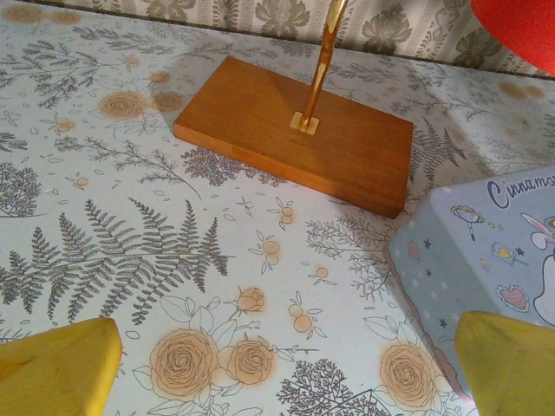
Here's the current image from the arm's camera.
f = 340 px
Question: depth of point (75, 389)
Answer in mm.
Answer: Approximately 77 mm.

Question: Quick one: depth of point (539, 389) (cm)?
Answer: Around 6.5 cm.

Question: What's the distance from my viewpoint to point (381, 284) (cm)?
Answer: Approximately 26.1 cm.

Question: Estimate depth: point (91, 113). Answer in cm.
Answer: About 30.5 cm from the camera.

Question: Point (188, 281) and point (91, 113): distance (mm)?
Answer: The distance is about 189 mm.

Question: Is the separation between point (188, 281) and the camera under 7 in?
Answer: no

